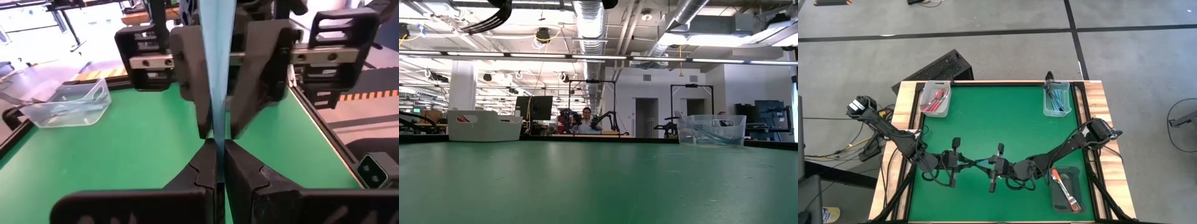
depth of point 87,21: 372.4 centimeters
depth to point 279,172: 35.0 centimeters
point 171,112 camera depth: 53.0 centimeters
nearest to cam (point 229,182|point 326,32): point 229,182
point 257,93 z distance from camera: 13.5 centimeters
point 326,32 to point 257,93 dist: 7.1 centimeters
depth at point 310,84: 16.8 centimeters
point-to-point distance point 87,21–point 171,112: 416.1 centimeters
